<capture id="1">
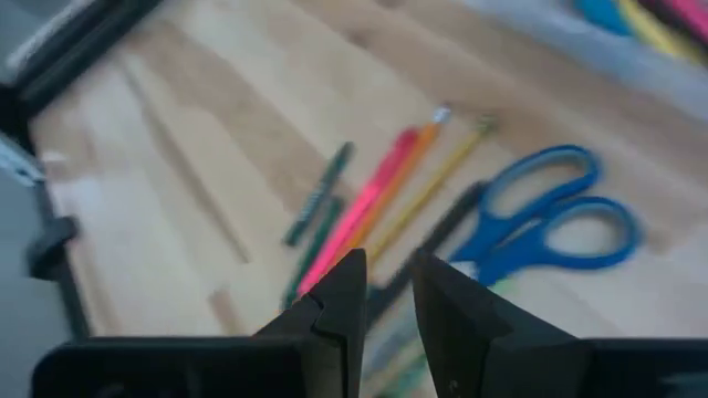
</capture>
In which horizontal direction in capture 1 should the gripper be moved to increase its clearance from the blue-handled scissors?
left

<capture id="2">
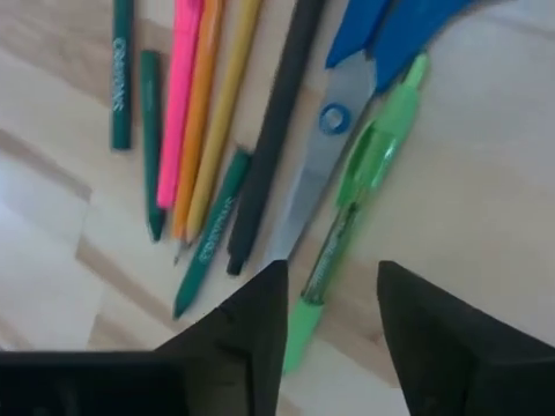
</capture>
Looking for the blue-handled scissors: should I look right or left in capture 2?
right

